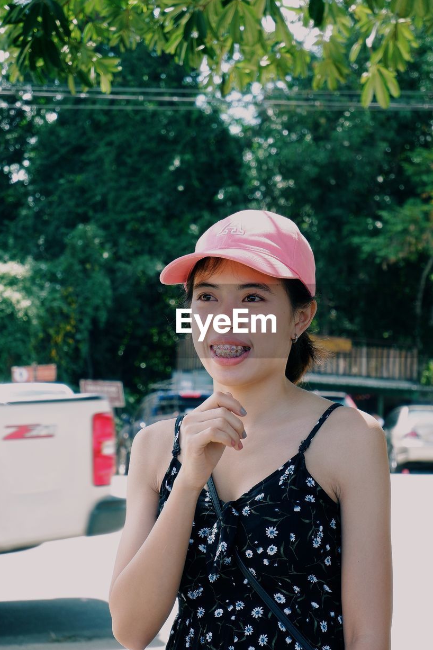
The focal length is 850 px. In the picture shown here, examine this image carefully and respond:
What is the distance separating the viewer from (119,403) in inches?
717

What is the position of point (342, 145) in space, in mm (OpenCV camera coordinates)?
(3966, -5646, 26617)

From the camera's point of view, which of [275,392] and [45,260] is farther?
[45,260]

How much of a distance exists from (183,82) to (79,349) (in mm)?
9415

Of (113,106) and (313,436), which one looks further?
(113,106)

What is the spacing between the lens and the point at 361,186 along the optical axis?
27.7m

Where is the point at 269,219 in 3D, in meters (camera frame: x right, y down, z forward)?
(0.12, -0.24, 1.94)

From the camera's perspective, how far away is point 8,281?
21.9 m

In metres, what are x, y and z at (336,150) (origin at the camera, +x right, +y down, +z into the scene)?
(3.76, -5.49, 26.59)

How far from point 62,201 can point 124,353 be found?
19.2 ft

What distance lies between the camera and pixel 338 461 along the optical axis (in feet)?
5.53

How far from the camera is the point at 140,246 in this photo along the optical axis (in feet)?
91.6

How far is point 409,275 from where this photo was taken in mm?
30113

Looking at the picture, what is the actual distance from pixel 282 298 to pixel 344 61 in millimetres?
3846

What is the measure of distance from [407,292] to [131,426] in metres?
15.8

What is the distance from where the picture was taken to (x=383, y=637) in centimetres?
164

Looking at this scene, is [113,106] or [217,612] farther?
[113,106]

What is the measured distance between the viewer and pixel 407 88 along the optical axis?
1091 inches

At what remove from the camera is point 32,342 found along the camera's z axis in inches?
873

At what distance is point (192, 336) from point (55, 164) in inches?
1087

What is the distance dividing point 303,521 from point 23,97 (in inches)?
1093
